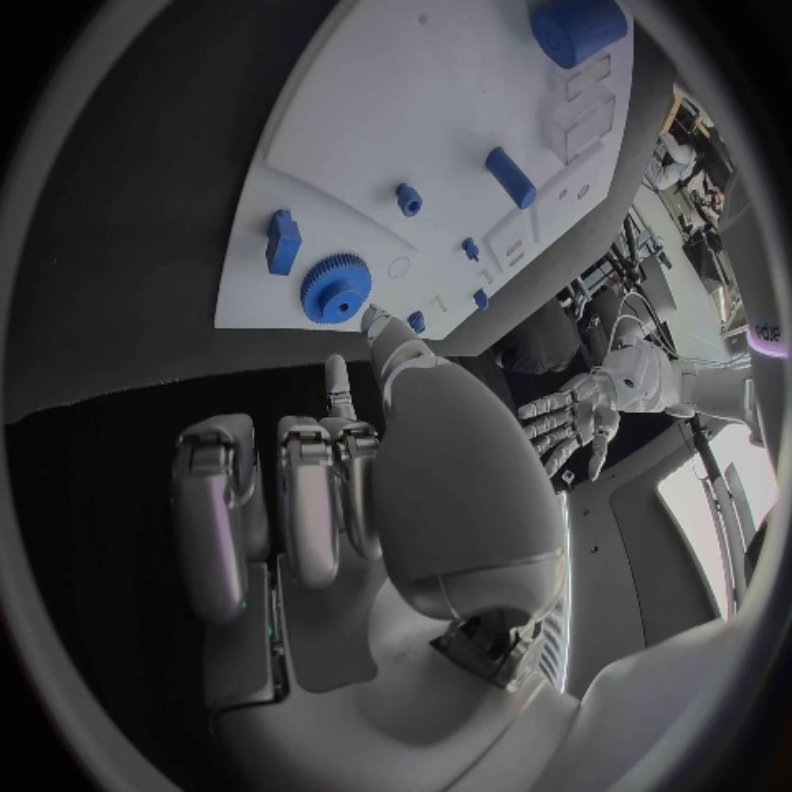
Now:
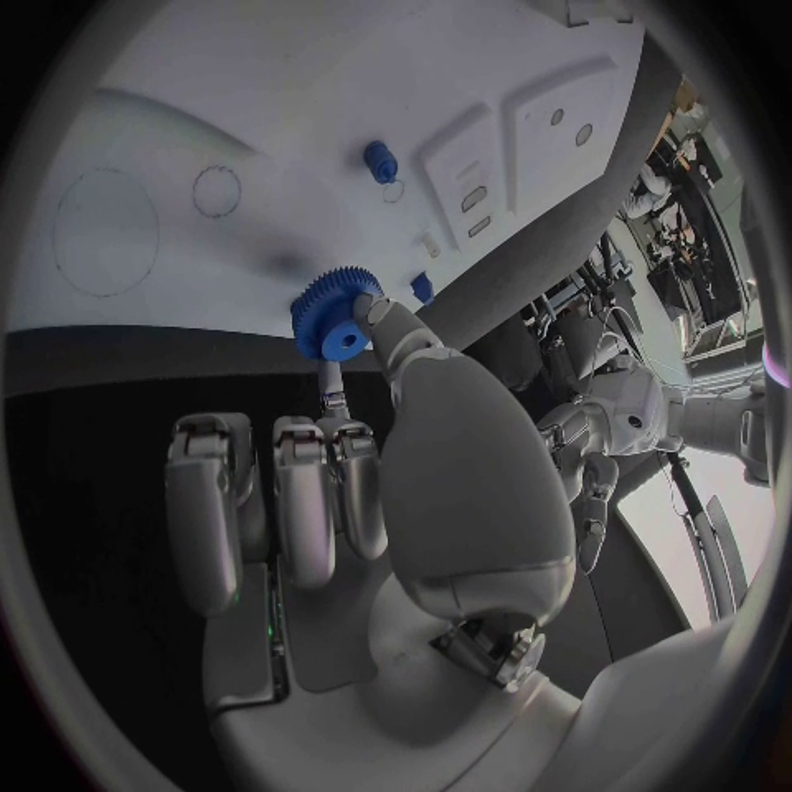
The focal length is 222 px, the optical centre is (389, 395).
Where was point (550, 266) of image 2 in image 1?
[574, 261]
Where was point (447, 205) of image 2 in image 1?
[498, 255]
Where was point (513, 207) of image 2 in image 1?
[538, 241]
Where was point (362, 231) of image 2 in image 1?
[454, 276]
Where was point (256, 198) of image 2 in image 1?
[414, 269]
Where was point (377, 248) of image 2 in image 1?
[459, 282]
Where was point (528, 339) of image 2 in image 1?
[565, 320]
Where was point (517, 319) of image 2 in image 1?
[553, 302]
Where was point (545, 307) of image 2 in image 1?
[580, 288]
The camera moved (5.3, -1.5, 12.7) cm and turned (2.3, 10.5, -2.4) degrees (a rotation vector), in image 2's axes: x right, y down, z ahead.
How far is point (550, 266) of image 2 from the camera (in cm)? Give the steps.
Same point in image 1: (574, 261)
Lens distortion: too large to triangulate
Depth by eye ≈ 37.0 cm
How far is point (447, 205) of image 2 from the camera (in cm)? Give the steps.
Same point in image 1: (498, 255)
Lens distortion: too large to triangulate
Depth by eye ≈ 13.5 cm
